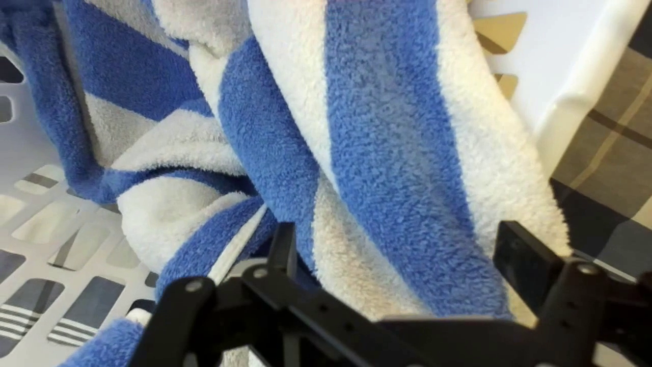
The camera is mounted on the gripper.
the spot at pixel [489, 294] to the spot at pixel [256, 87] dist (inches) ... 6.2
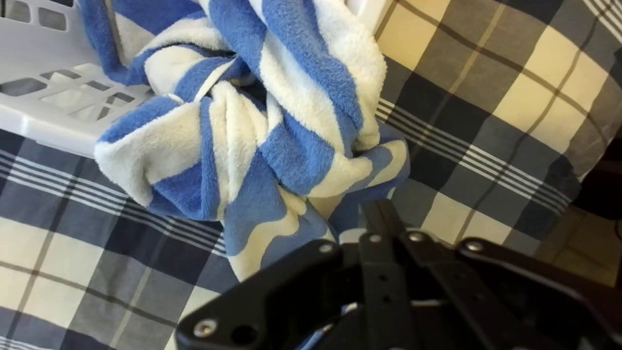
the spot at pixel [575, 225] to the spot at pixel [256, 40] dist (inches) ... 61.6
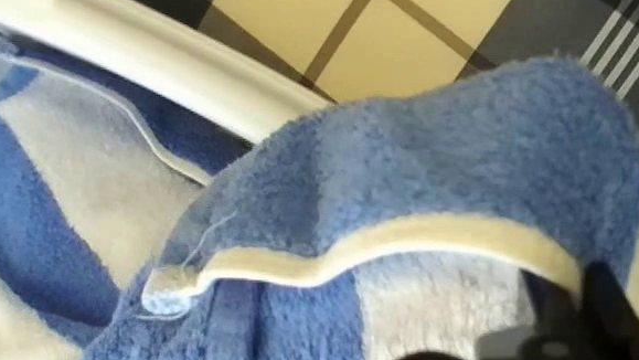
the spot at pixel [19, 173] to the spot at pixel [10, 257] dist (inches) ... 1.9
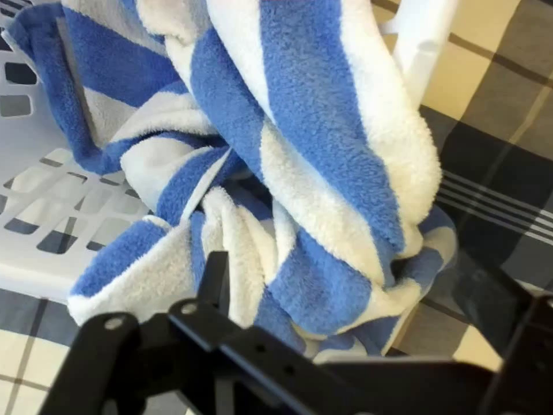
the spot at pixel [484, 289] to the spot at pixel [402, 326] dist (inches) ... 18.5
